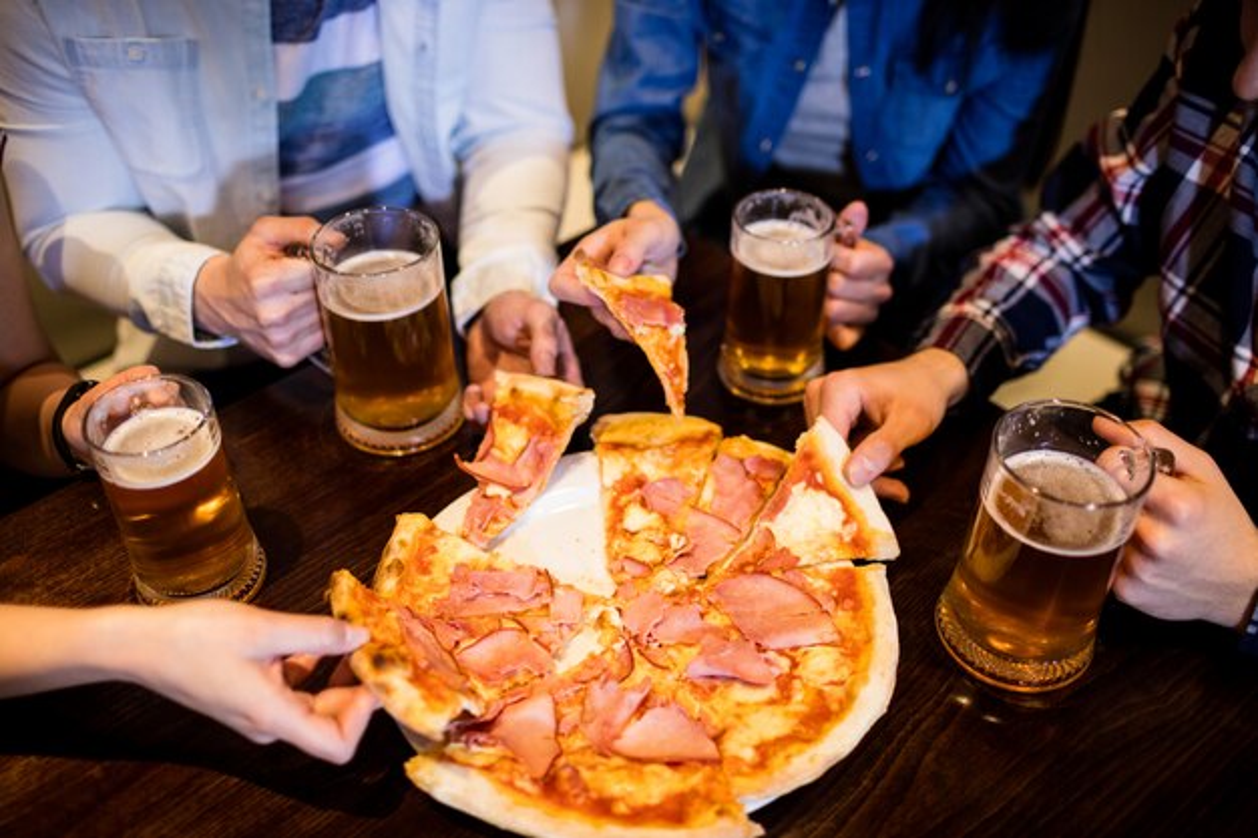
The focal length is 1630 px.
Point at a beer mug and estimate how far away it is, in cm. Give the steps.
Pixel: (1043, 545)
Edge pixels: (995, 686), (1092, 406)
Apparent size = sqrt((1092 - 995)^2 + (686 - 406)^2) = 296 px
Real size ≈ 15.7 cm
Distance = focal length * real size / apparent size = 1630 * 15.7 / 296 = 86.5 cm
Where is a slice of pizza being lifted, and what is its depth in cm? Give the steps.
Pixel: (816, 513)
Edge pixels: (724, 571), (851, 485)
Apparent size = sqrt((851 - 724)^2 + (571 - 485)^2) = 153 px
Real size ≈ 9.0 cm
Distance = focal length * real size / apparent size = 1630 * 9.0 / 153 = 95.9 cm
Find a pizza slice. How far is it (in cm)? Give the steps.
Pixel: (455, 627)
Edge pixels: (332, 611), (597, 623)
Apparent size = sqrt((597 - 332)^2 + (623 - 611)^2) = 265 px
Real size ≈ 14.6 cm
Distance = focal length * real size / apparent size = 1630 * 14.6 / 265 = 89.8 cm
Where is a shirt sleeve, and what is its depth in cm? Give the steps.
Pixel: (1068, 248)
Edge pixels: (971, 388), (1176, 63)
Apparent size = sqrt((1176 - 971)^2 + (388 - 63)^2) = 384 px
Real size ≈ 27.4 cm
Distance = focal length * real size / apparent size = 1630 * 27.4 / 384 = 116.3 cm
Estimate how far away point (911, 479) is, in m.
1.015
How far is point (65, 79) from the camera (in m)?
1.132
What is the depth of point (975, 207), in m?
1.388
